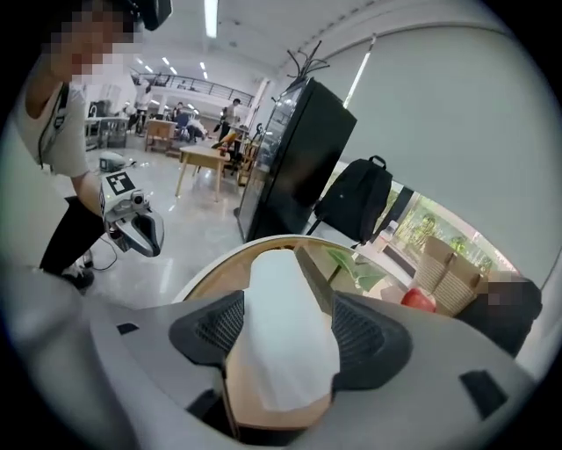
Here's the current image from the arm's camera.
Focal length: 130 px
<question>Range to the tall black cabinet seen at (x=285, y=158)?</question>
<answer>64.1 centimeters</answer>
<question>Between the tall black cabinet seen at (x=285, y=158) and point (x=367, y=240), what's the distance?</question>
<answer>59.0 centimeters</answer>
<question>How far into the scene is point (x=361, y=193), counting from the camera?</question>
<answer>66.8 centimeters</answer>
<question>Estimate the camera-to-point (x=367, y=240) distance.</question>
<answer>61.0 centimeters</answer>
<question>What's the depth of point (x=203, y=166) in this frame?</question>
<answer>110.9 centimeters</answer>
